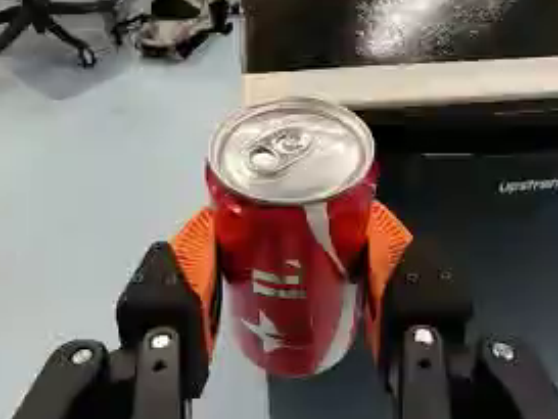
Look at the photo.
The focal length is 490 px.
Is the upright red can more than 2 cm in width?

Yep.

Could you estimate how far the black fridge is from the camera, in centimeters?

44.2

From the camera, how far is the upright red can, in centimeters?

15.6

